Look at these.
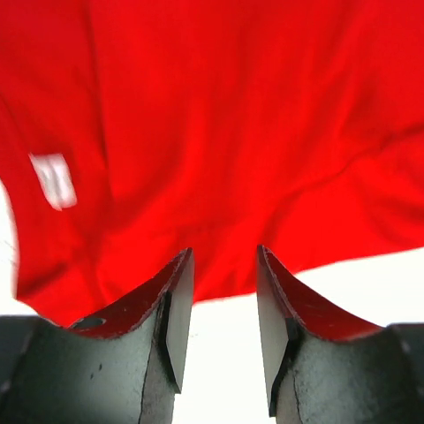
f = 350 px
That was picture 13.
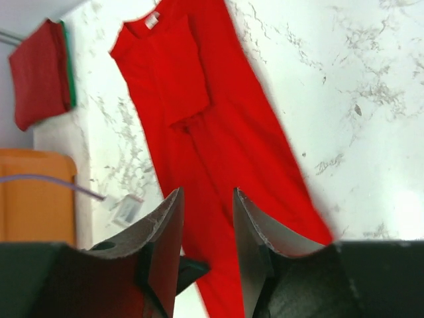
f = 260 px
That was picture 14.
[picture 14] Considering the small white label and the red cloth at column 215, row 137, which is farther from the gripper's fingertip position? the small white label
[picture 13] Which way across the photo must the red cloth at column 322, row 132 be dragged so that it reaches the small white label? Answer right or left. left
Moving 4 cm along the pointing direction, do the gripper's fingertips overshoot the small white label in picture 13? no
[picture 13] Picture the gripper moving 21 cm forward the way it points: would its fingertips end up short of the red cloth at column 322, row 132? no
